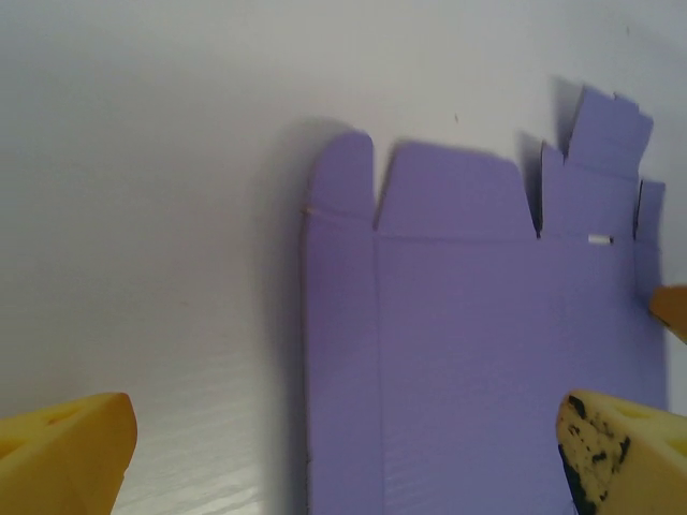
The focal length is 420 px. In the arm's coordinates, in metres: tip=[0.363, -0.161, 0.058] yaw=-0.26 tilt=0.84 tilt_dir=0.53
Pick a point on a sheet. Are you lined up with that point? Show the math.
Sheet: pixel (483, 343)
Going straight down, the gripper lands at: (259, 383)
Gap right in the picture: about 0.109 m
Gap up in the picture: about 0.005 m
Picture right, in the arm's axes = (cos(yaw), sin(yaw)) = (cos(-0.26), sin(-0.26)) = (0.966, -0.257)
Picture up, in the arm's axes = (-sin(yaw), cos(yaw)) = (0.257, 0.966)
Move = gap right * picture right + gap up * picture up = 0.109 * (0.966, -0.257) + 0.005 * (0.257, 0.966) = (0.107, -0.023) m
New position = tip + move = (0.363, -0.161) + (0.107, -0.023) = (0.470, -0.184) m
Length of the move = sqrt(0.107^2 + (-0.023)^2) = 0.109 m
Lined up (within 0.02 m)? 0.109 >= 0.02, so no
